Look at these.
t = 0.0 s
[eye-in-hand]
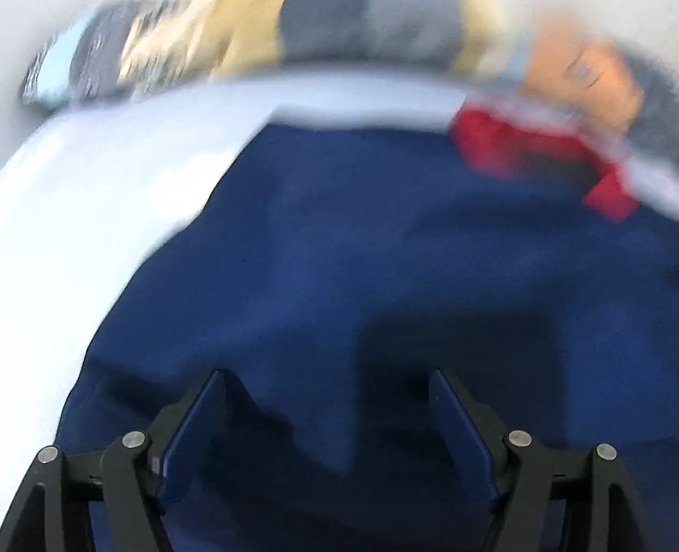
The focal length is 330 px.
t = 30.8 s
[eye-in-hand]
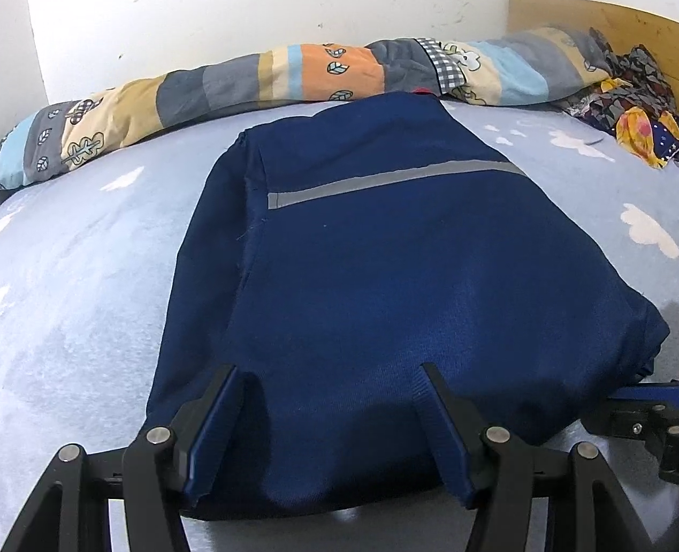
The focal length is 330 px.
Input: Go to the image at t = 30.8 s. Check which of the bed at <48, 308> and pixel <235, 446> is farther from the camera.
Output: The bed at <48, 308> is deeper.
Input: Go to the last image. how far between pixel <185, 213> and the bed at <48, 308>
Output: Straight line: 6.0 inches.
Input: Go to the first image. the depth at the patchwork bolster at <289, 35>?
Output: That's 12.9 inches.
